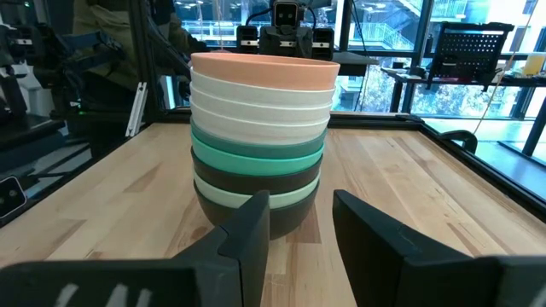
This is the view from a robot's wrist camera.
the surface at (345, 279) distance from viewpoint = 29.7 cm
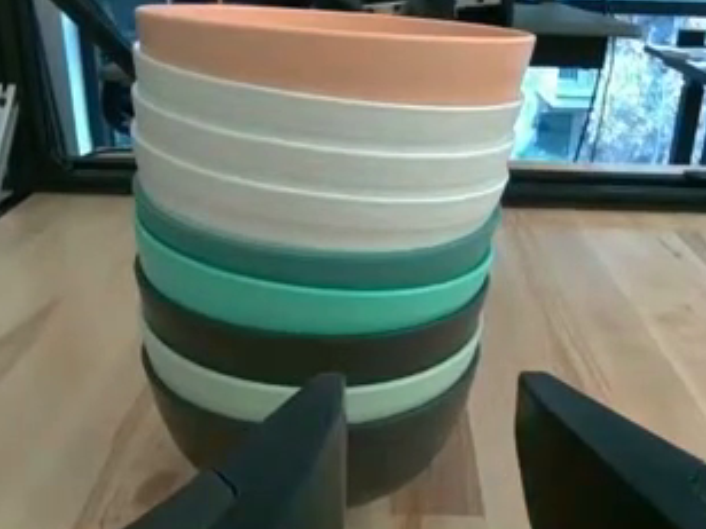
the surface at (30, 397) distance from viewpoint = 42.7 cm
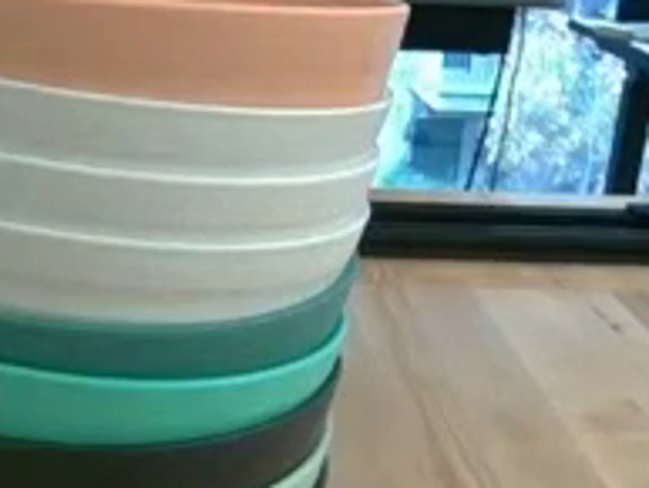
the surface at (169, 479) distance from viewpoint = 25.8 cm
